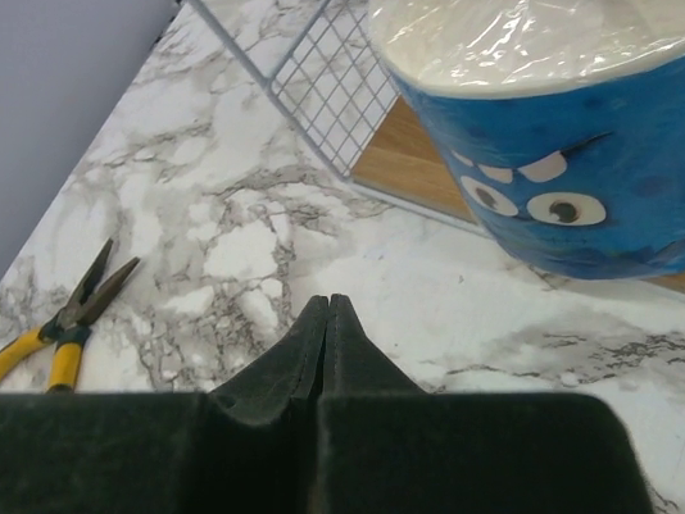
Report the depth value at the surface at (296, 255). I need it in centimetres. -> 28.1 cm.
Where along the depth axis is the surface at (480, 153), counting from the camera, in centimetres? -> 13.4 cm.
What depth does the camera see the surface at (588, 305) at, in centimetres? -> 19.2 cm.
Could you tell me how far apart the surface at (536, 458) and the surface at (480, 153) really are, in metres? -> 0.113 m.
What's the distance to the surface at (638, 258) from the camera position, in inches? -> 6.2 in.
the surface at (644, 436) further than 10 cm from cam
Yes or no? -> Yes.
